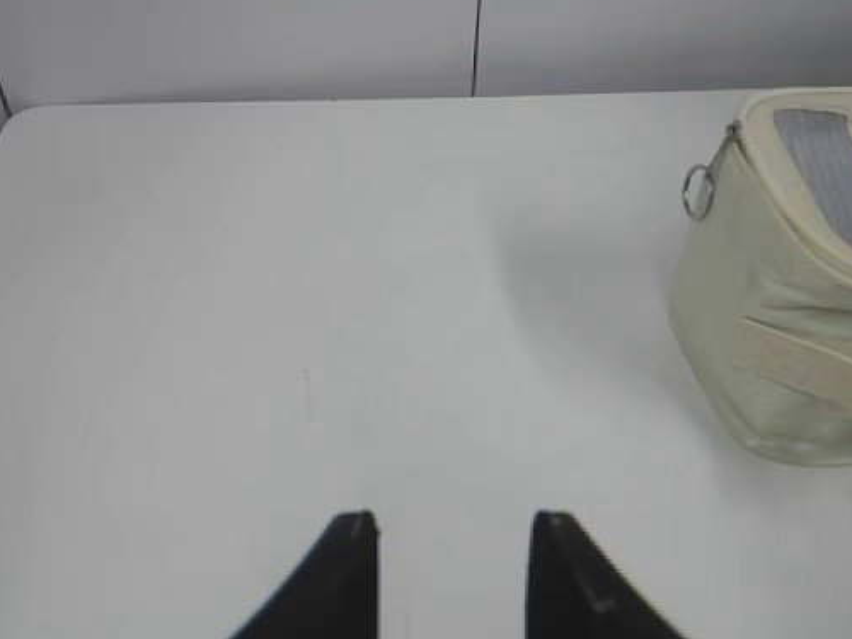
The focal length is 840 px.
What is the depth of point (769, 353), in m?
0.435
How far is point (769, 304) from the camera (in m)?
0.421
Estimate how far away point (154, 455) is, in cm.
46.6
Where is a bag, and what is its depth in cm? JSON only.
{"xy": [825, 299], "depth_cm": 39.7}
